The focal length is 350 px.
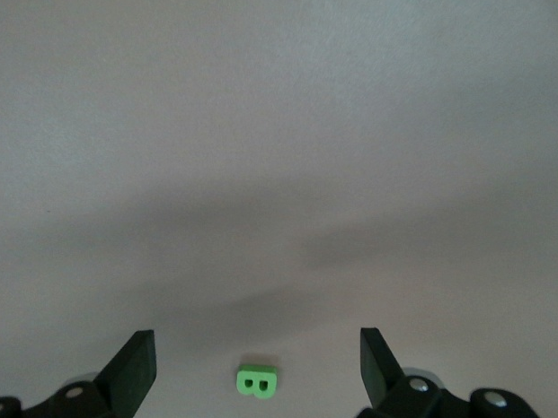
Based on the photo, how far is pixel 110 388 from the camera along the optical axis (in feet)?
0.370

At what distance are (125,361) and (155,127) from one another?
6.20 inches

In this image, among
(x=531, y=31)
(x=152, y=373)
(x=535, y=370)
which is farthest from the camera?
(x=535, y=370)

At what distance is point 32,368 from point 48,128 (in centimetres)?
19.1

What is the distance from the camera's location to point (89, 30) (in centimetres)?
21.8

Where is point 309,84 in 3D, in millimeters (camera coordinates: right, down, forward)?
(20, -81, 226)

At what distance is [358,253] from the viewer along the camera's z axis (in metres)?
0.253

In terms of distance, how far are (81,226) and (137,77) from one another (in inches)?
4.43

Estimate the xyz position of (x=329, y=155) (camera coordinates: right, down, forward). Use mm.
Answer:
(34, -36, 237)

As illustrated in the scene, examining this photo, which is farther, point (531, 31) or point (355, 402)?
point (355, 402)

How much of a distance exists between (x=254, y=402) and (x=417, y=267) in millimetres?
171

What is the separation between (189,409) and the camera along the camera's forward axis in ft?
0.938

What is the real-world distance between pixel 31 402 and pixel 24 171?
192 millimetres

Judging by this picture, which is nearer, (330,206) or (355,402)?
(330,206)

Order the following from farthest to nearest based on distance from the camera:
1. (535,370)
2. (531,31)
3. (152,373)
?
(535,370)
(531,31)
(152,373)

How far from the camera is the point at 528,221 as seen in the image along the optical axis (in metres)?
0.248

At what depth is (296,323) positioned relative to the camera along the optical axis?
267 millimetres

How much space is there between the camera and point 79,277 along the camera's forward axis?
258mm

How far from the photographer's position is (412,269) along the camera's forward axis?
0.842 ft

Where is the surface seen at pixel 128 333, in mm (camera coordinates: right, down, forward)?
(-117, 97, 269)

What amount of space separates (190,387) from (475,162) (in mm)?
277

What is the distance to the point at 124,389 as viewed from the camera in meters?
0.119
